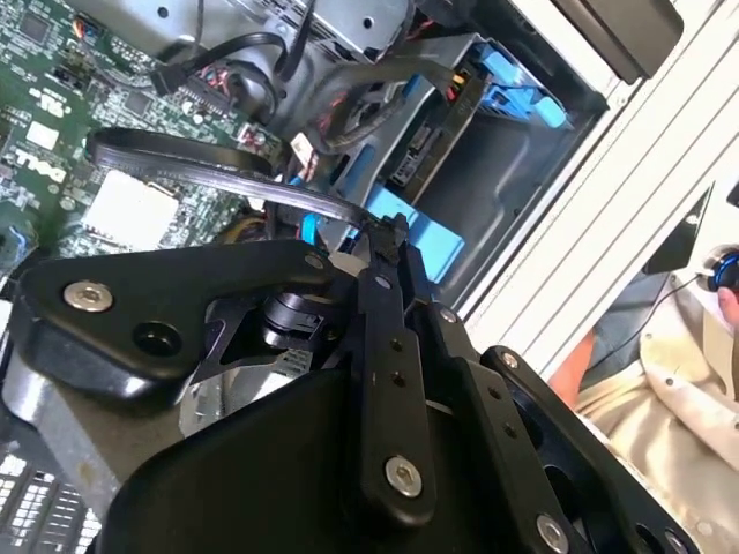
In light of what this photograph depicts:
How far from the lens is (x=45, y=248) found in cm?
29.3

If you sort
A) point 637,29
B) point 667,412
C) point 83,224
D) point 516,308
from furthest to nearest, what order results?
point 667,412, point 516,308, point 83,224, point 637,29

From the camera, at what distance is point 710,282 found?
0.642m

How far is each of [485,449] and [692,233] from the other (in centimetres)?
70.8

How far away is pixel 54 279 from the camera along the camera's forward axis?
0.068 meters

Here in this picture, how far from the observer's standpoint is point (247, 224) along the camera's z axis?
269 mm

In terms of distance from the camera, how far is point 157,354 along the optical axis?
2.70 inches

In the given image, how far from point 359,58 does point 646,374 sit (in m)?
0.733

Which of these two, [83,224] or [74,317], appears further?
[83,224]

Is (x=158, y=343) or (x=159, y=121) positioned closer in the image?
(x=158, y=343)

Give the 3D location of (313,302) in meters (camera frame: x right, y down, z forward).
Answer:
(-0.012, 0.006, 0.105)

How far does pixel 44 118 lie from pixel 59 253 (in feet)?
0.280

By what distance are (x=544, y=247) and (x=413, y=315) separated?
344 millimetres

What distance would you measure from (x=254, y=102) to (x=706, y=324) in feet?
2.711

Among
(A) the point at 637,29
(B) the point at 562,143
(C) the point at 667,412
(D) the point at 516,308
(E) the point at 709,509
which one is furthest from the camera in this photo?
(C) the point at 667,412

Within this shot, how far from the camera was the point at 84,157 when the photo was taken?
27.9cm

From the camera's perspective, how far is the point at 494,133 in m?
0.270

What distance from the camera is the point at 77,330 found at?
63mm

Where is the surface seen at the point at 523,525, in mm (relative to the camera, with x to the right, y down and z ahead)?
(22, 35, 63)

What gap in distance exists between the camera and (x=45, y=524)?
293mm

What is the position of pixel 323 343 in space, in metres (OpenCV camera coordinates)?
(-0.011, 0.016, 0.111)

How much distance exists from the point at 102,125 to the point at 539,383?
287mm

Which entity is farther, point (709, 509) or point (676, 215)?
point (709, 509)
